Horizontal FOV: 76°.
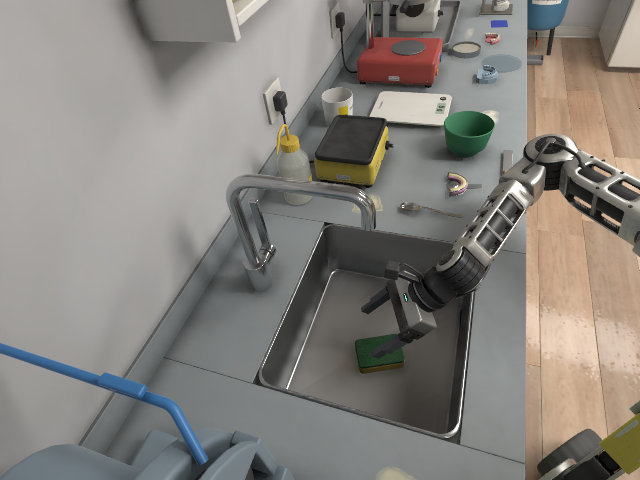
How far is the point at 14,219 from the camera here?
0.463 m

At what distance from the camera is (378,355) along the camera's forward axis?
75.4cm

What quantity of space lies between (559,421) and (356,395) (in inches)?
39.50

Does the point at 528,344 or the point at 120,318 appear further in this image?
the point at 528,344

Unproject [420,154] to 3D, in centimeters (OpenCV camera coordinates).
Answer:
(26.5, -22.6, 108.1)

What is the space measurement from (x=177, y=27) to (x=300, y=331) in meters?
0.608

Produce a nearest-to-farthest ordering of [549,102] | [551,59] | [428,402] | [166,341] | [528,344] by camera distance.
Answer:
[166,341] < [428,402] < [528,344] < [549,102] < [551,59]

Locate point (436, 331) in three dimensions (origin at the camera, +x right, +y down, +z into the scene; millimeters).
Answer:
(257, 202, 904)

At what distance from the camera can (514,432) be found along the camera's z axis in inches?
23.78

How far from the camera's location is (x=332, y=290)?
1.011 m

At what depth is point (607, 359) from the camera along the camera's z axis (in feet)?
5.051

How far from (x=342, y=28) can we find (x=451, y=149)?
2.028 feet

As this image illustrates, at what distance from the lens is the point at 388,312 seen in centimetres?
95.1

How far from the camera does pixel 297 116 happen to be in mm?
1166

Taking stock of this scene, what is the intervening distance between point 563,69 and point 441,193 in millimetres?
2790

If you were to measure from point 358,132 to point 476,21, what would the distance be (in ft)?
3.236

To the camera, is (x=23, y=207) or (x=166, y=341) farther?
(x=166, y=341)

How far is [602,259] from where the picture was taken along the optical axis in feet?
6.057

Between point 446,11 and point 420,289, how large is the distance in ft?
4.893

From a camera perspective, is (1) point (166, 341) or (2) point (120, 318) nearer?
(2) point (120, 318)

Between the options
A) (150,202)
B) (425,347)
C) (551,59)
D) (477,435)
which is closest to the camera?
(477,435)

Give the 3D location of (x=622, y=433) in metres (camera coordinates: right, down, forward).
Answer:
(0.619, 0.396, 0.838)

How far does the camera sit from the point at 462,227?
89.0cm
